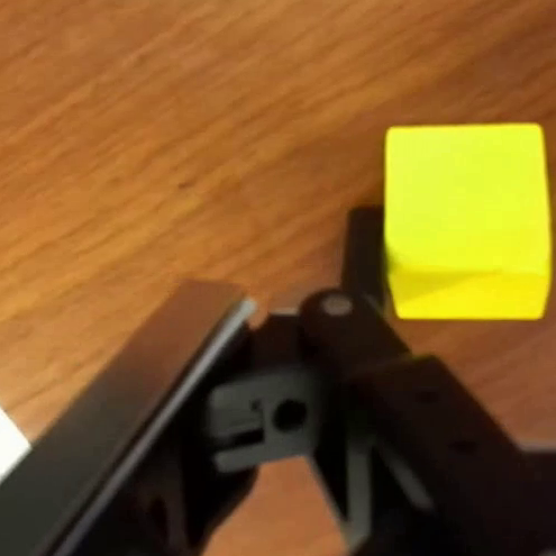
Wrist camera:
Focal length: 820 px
Prompt: Hey, how wide's the small yellow cube-shaped block seen at (x=466, y=211) (centimetres)?
Response: 2.9cm

Prompt: Compute the depth of the small yellow cube-shaped block seen at (x=466, y=211) in camera coordinates. In centimetres, please.
Response: 14.7cm

